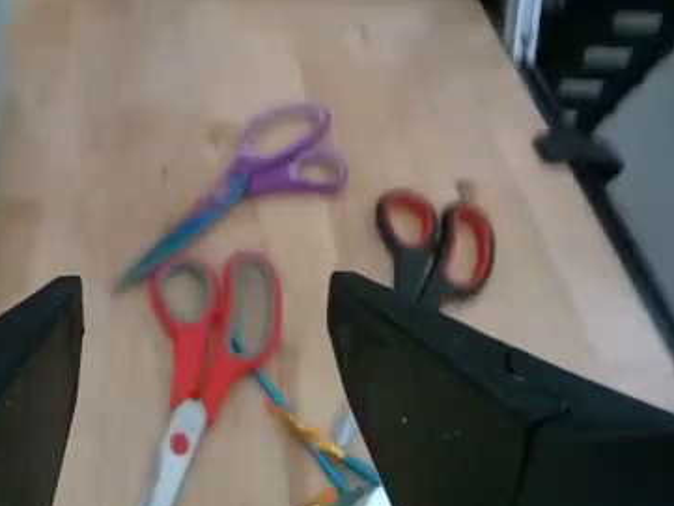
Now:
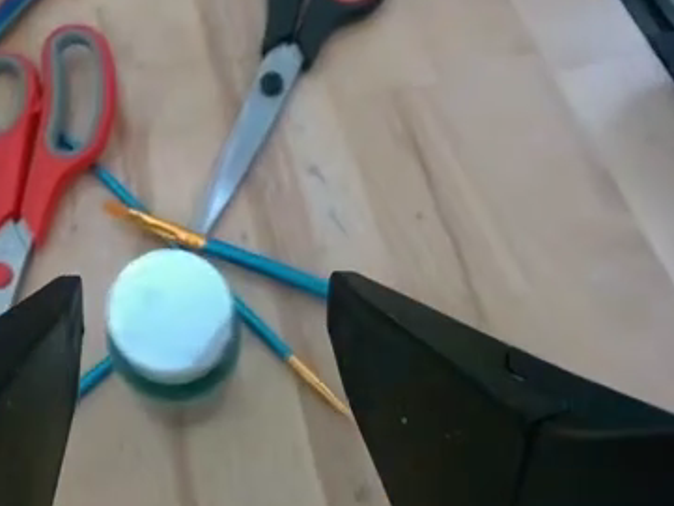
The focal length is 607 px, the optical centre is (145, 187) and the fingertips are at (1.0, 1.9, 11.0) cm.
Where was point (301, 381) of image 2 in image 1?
out of view
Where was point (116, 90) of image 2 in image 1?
[280, 312]
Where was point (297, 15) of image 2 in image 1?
[419, 284]
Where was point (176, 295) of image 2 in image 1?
out of view
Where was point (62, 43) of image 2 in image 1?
[242, 264]
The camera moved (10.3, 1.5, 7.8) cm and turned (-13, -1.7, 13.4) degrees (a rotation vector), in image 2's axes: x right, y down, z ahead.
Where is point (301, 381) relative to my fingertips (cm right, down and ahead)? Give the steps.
Match in image 1: out of view, so can't triangulate
Depth ≈ 21.2 cm
Right of the camera = (x − centre x) × depth / focal length = (301 − 145) × 21.2 / 607 = 5.4 cm
Down from the camera = (y − centre y) × depth / focal length = (381 − 187) × 21.2 / 607 = 6.8 cm
Offset = (right, down, depth) − fingertips = (5.4, 6.8, 21.2) − (1.0, 1.9, 11.0) = (4.4, 4.9, 10.2) cm
Between the fingers? no
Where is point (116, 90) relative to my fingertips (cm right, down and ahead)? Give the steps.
Match in image 1: (280, 312)
Lens distortion: small
Corrected for the turn = (280, 312) rotated by (13, 1.7, -13.4) degrees = (306, 138)
Parallax in x = 306 − 116 = 190 px
Pixels from centre = 306 − 145 = 161 px
Depth = (focal length × move right − pixels from centre × move ahead) / parallax = (607 × 10.3 − 161 × 7.8) / 190 = (6252.1 − 1255.8) / 190 = 4996.3 / 190 = 26.3 cm
Right of the camera = (x − centre x) × depth / focal length = (116 − 145) × 26.3 / 607 = -1.3 cm
Down from the camera = (y − centre y) × depth / focal length = (90 − 187) × 26.3 / 607 = -4.2 cm
Offset = (right, down, depth) − fingertips = (-1.3, -4.2, 26.3) − (1.0, 1.9, 11.0) = (-2.3, -6.1, 15.3) cm
Between the fingers? no
